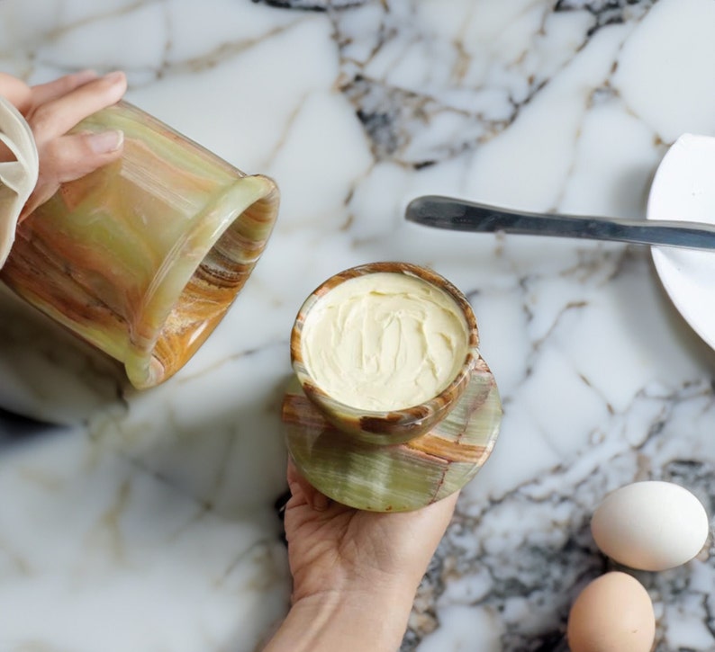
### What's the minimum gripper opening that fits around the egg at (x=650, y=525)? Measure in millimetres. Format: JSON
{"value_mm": 44}

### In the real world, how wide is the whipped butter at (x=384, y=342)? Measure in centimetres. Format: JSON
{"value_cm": 7.8}

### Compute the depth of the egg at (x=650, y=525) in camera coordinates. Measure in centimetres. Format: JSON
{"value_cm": 66.7}

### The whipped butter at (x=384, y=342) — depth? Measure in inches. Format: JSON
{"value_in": 24.9}

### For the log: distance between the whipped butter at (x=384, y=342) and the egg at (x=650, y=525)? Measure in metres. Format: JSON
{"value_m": 0.164}

